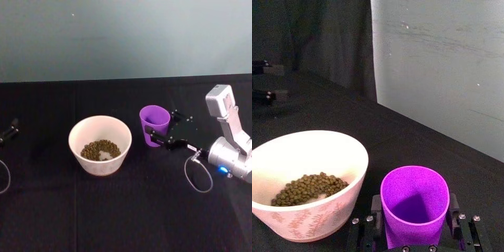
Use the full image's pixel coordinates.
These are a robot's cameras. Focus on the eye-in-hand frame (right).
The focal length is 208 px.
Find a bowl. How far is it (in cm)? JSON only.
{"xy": [264, 209], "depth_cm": 16.8}
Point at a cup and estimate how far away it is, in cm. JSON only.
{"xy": [415, 202], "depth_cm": 17.4}
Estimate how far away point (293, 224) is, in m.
0.183
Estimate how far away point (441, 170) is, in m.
0.359
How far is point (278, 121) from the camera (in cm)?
46.2
